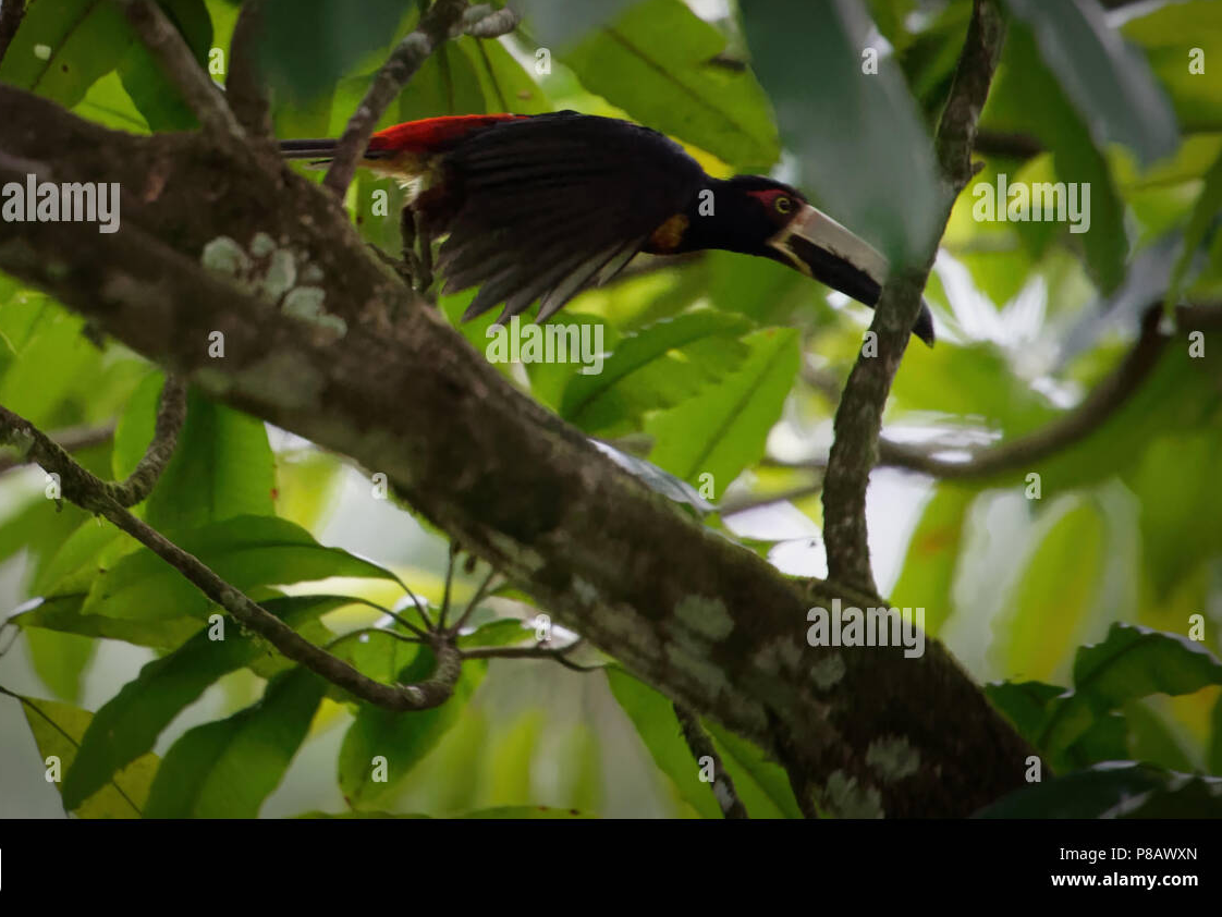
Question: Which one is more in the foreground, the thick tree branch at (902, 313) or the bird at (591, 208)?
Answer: thick tree branch

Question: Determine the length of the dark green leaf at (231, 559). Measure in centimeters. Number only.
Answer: 15.8

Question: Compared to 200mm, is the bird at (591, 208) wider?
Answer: no

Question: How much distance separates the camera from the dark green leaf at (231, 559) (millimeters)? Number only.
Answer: 1043

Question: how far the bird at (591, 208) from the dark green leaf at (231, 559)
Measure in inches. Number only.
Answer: 12.1

